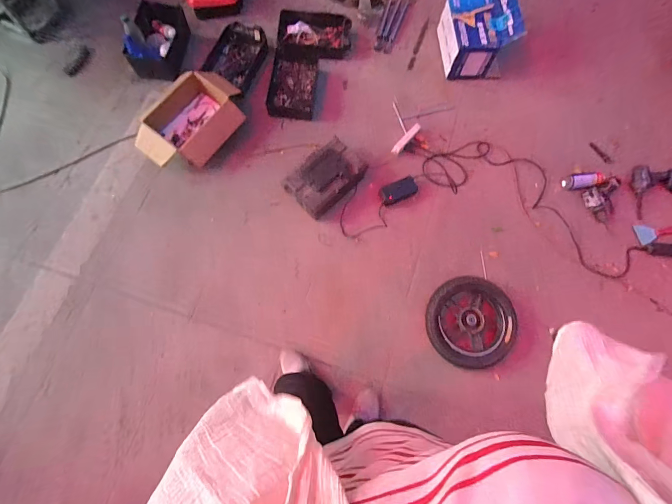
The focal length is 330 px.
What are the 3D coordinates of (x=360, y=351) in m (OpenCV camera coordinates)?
(0.098, 0.398, 1.310)

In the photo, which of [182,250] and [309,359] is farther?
[182,250]

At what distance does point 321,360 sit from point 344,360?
0.093 m

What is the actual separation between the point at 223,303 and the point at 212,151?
0.701m

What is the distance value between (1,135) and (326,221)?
1.734 m

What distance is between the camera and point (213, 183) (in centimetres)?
150.3

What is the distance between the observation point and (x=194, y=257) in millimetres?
1400

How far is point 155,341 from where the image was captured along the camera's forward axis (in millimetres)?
1311

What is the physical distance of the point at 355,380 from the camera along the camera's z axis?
1280 millimetres

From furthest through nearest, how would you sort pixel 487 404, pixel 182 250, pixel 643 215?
pixel 643 215, pixel 182 250, pixel 487 404

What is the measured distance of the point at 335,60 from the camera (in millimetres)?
1704

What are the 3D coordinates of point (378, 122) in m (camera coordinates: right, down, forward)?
(0.207, -0.637, 1.620)

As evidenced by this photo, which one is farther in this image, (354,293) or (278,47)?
(278,47)

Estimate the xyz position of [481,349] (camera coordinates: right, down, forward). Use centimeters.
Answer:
(56.5, 38.1, 127.9)

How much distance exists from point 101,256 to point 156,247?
0.228 m

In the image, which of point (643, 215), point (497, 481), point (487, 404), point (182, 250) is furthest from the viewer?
point (643, 215)

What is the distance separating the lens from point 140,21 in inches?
64.53

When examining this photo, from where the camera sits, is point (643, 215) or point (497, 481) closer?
point (497, 481)

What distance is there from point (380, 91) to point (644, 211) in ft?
4.611

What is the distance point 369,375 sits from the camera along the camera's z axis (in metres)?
1.285

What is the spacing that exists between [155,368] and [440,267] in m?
1.231

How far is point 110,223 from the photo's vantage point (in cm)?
143.1

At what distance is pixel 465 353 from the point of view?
1.272m
